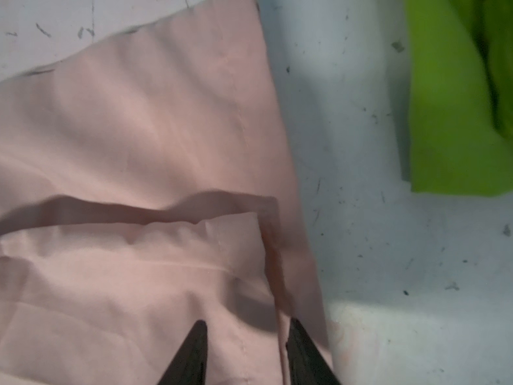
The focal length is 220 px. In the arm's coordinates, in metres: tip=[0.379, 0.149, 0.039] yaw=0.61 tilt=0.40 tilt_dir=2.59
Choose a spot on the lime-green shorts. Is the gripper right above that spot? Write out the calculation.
Lime-green shorts: at (468, 118)
Where the gripper would land: (245, 311)
Offset right in the picture ≈ 0.083 m
Offset up in the picture ≈ 0.081 m
Picture right, in the arm's axes = (cos(yaw), sin(yaw)) = (cos(0.61), sin(0.61)) = (0.820, 0.573)
Picture up, in the arm's axes = (-sin(yaw), cos(yaw)) = (-0.573, 0.820)
Move = offset right * picture right + offset up * picture up = 0.083 * (0.820, 0.573) + 0.081 * (-0.573, 0.820) = (0.022, 0.114) m
Goal = tip + move = (0.379, 0.149) + (0.022, 0.114) = (0.401, 0.263) m
Distance to move = sqrt(0.022^2 + 0.114^2) = 0.116 m
Lined up (within 0.02 m)? 0.116 >= 0.02, so no
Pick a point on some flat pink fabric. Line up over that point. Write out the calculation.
Flat pink fabric: at (94, 169)
Where the gripper would land: (245, 311)
Offset right in the picture ≈ -0.073 m
Offset up in the picture ≈ 0.065 m
Picture right, in the arm's axes = (cos(yaw), sin(yaw)) = (cos(0.61), sin(0.61)) = (0.820, 0.573)
Picture up, in the arm's axes = (-sin(yaw), cos(yaw)) = (-0.573, 0.820)
Move = offset right * picture right + offset up * picture up = -0.073 * (0.820, 0.573) + 0.065 * (-0.573, 0.820) = (-0.097, 0.011) m
Goal = tip + move = (0.379, 0.149) + (-0.097, 0.011) = (0.282, 0.160) m
Distance to move = sqrt((-0.097)^2 + 0.011^2) = 0.098 m
Lined up before the move (within 0.02 m)? 0.098 >= 0.02, so no
